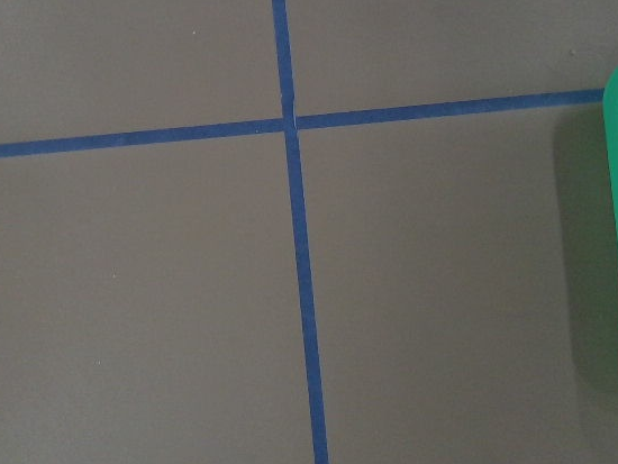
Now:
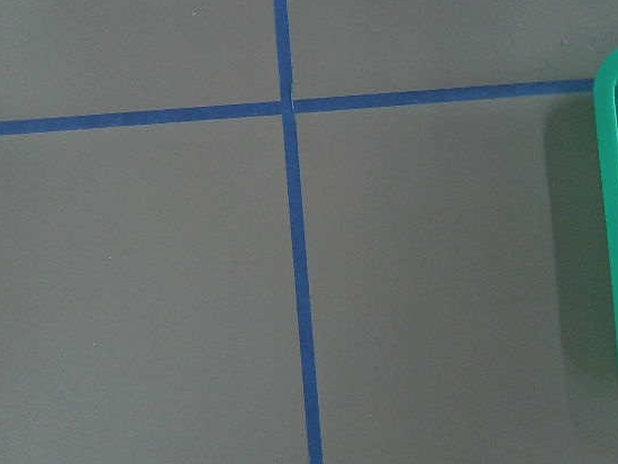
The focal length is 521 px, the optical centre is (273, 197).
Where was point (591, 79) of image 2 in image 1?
[601, 89]
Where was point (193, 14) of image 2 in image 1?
[194, 32]
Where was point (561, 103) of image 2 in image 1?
[569, 114]
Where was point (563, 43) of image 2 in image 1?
[571, 52]
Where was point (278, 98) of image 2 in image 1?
[280, 115]
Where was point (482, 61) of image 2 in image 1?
[487, 73]
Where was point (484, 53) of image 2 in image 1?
[490, 65]
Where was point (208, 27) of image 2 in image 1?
[208, 45]
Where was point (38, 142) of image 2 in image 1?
[42, 164]
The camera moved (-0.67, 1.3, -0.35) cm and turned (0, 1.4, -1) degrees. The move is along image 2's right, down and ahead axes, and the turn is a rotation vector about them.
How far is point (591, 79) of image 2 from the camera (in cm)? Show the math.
In image 1: (601, 89)
Lens distortion: small
With the camera's turn undone = (601, 89) rotated by (0, -1.4, 1) degrees = (585, 96)
Parallax in y = 96 − 79 = 17 px
Pixels from centre = 96 − 197 = -101 px
Depth = (focal length × move down − pixels from centre × move ahead) ÷ parallax = (521 × 1.3 − (-101) × (-0.35)) ÷ 17 = (677.3 − 35.35) ÷ 17 = 641.95 ÷ 17 = 37.8 cm
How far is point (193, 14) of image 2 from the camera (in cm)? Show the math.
In image 1: (194, 32)
Lens distortion: small
With the camera's turn undone = (194, 32) rotated by (0, -1.4, 1) degrees = (184, 30)
Parallax in y = 30 − 14 = 16 px
Pixels from centre = 30 − 197 = -167 px
Depth = (focal length × move down − pixels from centre × move ahead) ÷ parallax = (521 × 1.3 − (-167) × (-0.35)) ÷ 16 = (677.3 − 58.45) ÷ 16 = 618.85 ÷ 16 = 38.7 cm
